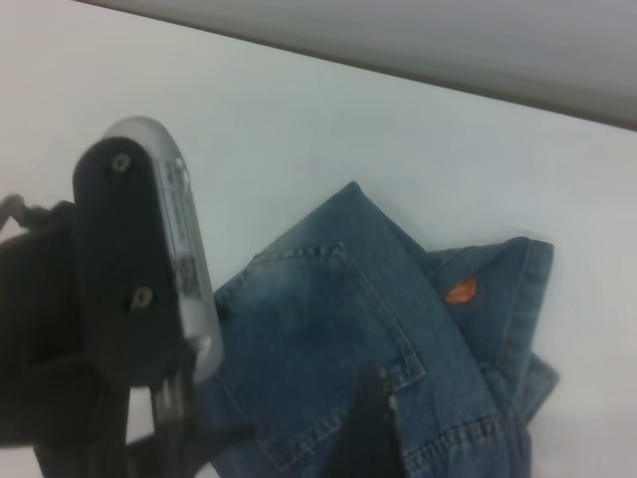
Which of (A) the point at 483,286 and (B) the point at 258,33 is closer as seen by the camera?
(A) the point at 483,286

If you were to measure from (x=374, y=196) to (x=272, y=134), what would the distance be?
116 mm

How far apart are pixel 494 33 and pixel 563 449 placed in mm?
337

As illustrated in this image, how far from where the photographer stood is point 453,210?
0.482 metres

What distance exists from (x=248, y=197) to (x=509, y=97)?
0.262 m

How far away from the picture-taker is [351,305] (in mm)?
462

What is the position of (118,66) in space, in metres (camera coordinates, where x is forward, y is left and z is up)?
(0.620, 0.197, 0.181)

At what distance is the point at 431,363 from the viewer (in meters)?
0.435

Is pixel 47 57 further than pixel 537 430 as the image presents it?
Yes

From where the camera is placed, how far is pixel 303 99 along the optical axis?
1.820 feet

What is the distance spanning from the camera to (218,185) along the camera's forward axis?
21.37 inches

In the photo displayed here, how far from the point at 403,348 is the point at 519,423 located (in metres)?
0.091

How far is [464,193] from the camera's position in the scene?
19.09 inches

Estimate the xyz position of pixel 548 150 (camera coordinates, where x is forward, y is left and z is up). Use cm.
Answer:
(48.1, -18.6, 7.4)

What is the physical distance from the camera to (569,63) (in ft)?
1.724

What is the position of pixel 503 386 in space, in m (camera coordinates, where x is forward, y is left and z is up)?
(0.423, -0.132, -0.099)

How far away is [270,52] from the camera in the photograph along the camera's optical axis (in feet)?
1.916

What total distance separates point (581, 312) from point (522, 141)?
0.144 m

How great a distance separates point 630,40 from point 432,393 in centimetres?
31.6

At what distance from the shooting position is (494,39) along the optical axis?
0.529m
